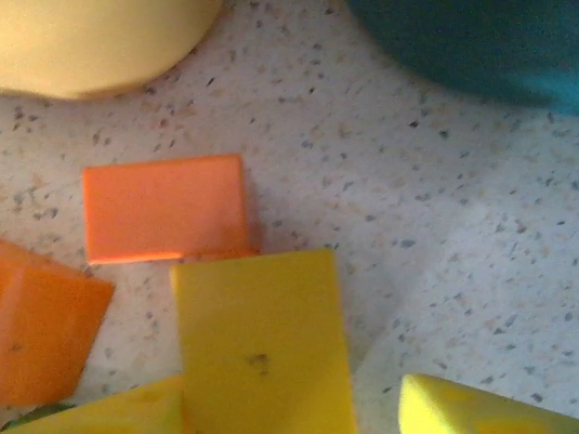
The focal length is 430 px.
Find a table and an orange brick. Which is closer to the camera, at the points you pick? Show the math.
Table: pixel (465, 245), depth ≈ 11.2 cm
Orange brick: pixel (165, 207), depth ≈ 8.2 cm
Depths: 8.2 < 11.2
Closer: orange brick
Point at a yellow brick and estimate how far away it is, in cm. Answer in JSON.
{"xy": [263, 364], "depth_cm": 8.0}
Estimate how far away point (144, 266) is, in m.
0.11
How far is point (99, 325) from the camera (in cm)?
11.1
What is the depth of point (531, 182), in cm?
11.3
